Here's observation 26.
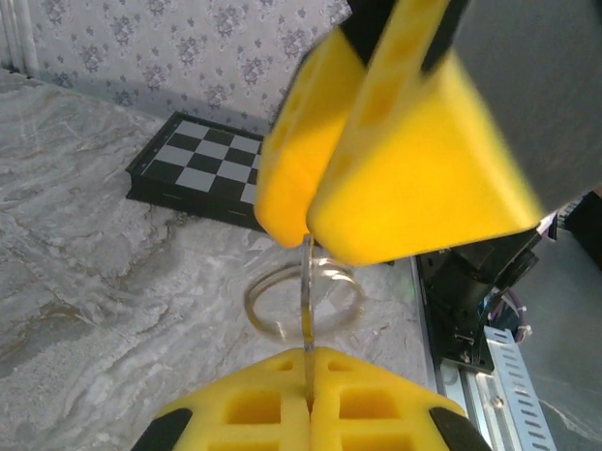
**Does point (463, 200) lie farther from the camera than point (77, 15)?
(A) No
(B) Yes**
A

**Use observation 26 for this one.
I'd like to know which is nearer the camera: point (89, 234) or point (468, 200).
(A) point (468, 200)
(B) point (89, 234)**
A

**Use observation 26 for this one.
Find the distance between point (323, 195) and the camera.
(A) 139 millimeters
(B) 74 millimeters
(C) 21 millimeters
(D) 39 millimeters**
B

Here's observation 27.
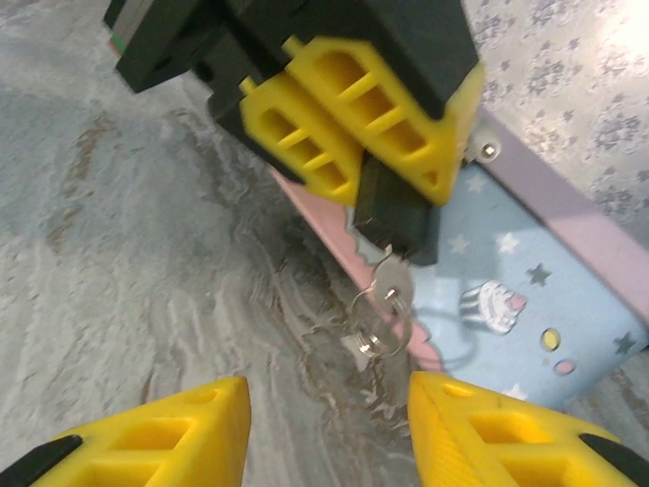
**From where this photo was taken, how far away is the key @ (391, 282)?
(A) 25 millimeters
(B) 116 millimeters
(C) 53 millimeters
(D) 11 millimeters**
B

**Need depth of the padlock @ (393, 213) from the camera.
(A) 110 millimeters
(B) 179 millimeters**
A

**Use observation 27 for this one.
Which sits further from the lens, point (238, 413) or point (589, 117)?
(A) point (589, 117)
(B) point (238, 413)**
A

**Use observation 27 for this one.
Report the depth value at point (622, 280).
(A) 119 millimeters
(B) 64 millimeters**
A

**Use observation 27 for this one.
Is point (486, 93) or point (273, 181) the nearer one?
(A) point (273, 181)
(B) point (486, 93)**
A

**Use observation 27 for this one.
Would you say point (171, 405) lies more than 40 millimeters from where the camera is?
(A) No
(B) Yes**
B

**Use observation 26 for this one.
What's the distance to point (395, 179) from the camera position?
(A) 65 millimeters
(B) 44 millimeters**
A

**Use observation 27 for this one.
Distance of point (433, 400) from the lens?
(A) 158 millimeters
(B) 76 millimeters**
B

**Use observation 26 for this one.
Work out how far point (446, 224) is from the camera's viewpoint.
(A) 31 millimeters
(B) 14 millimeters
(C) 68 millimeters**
C

